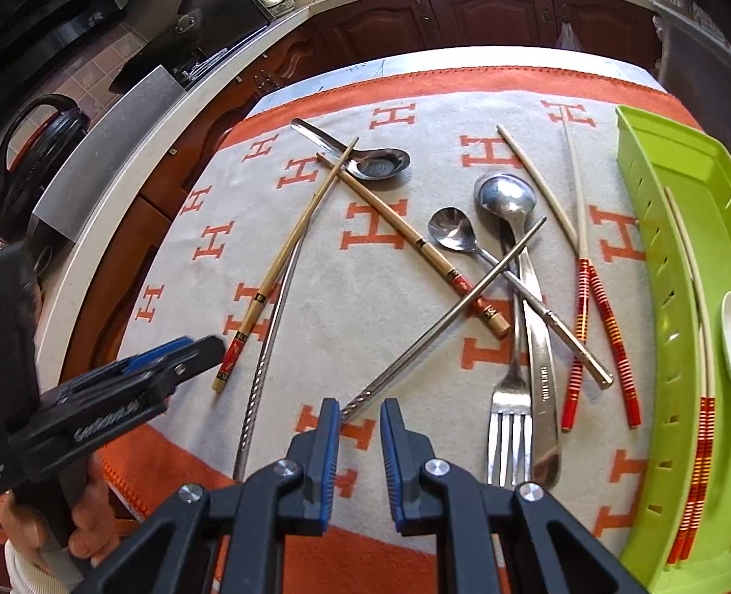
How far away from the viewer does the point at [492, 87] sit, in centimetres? Approx. 25.6 centimetres.
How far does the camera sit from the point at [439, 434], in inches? Approx. 5.5 inches.
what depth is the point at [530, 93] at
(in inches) Approx. 9.2 inches.
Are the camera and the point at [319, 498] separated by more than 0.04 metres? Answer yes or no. Yes.
